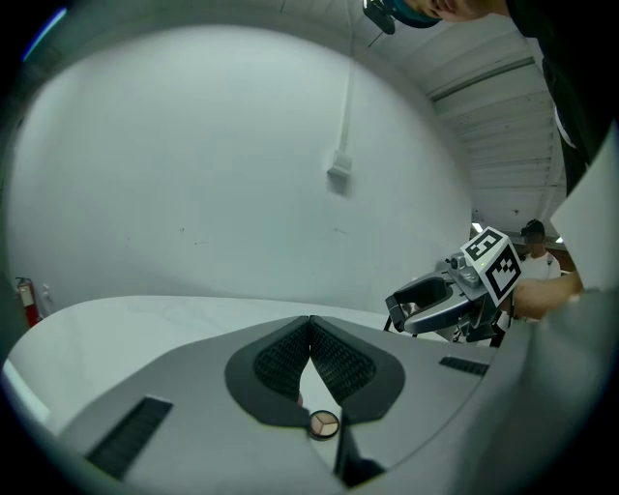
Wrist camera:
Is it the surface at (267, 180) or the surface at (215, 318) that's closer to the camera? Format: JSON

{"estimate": "surface at (215, 318)"}

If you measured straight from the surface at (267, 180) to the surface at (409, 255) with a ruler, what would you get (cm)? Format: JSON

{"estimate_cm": 89.3}

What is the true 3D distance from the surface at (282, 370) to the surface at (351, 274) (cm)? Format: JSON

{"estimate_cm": 64.1}

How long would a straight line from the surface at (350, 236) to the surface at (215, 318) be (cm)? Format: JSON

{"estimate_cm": 59.4}

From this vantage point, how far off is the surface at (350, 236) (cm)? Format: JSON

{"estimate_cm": 64.1}

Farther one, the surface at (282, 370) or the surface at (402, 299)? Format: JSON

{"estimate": "surface at (402, 299)"}

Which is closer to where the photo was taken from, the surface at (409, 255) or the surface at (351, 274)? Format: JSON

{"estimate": "surface at (351, 274)"}

